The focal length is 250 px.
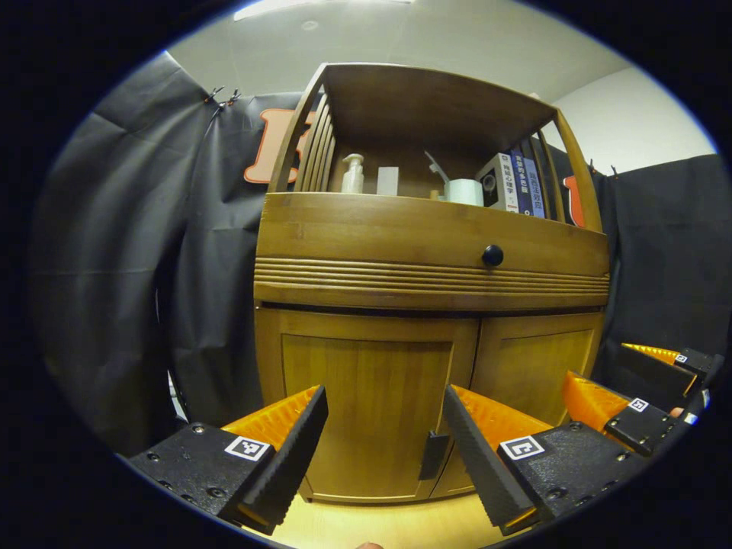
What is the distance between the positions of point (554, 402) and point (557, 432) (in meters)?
0.374

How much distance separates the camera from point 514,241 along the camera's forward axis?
26.0 cm

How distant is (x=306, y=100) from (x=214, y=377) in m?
0.794

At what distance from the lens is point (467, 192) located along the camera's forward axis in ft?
1.387

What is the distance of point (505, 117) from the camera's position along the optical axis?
436mm

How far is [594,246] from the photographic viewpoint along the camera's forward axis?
252mm

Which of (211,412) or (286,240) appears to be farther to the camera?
(211,412)

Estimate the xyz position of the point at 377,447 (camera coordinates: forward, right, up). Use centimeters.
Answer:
(27.0, 0.9, -28.3)

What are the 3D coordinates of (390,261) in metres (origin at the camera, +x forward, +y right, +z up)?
(0.259, 0.025, 0.016)

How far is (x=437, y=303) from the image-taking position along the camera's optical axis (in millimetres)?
254

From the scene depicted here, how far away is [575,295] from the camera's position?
0.827 ft

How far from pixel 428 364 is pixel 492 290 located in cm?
12.7

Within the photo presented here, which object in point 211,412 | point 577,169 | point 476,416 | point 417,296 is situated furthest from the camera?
point 211,412

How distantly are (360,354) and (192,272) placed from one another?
0.549m

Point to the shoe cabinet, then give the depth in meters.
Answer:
(432,251), 0.260 meters

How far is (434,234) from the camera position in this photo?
0.858 ft

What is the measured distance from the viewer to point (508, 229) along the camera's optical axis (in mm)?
261

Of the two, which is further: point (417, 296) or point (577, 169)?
point (577, 169)
